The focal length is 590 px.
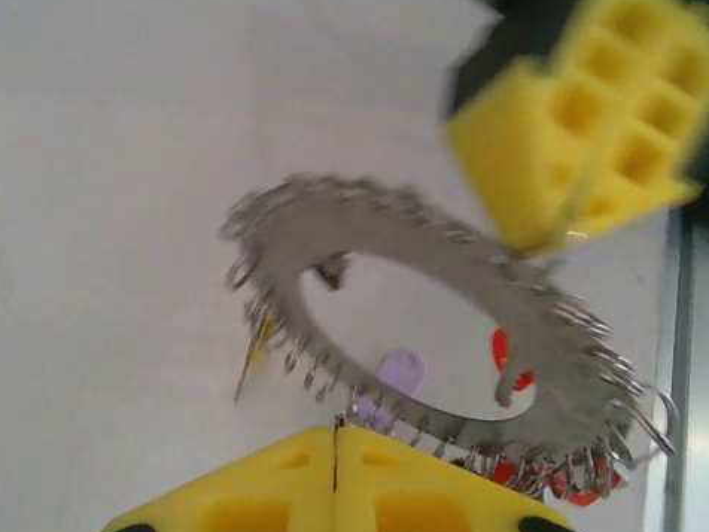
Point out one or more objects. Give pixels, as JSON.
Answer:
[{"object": "keyring", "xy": [365, 222]}]

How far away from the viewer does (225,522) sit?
7.2cm

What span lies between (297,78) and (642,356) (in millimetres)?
274

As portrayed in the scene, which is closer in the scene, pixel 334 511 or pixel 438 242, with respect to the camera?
pixel 334 511

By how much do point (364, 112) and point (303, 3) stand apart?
0.12 metres

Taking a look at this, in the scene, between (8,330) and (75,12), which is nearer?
(8,330)

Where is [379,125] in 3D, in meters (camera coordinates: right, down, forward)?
(0.016, -0.093, 0.385)

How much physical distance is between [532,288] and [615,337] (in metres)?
0.22

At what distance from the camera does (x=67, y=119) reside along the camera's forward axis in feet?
1.15

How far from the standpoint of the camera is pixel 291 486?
0.07 meters

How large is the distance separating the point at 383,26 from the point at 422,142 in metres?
0.11

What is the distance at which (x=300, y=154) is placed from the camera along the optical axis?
0.36 meters

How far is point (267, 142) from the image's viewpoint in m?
0.36

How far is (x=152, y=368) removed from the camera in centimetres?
28.5

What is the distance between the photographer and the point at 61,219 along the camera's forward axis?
316 mm

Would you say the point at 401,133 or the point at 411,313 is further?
the point at 401,133

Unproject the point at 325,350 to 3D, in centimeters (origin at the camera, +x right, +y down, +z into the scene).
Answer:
(-1.2, 3.4, 23.6)

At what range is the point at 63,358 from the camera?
0.28m
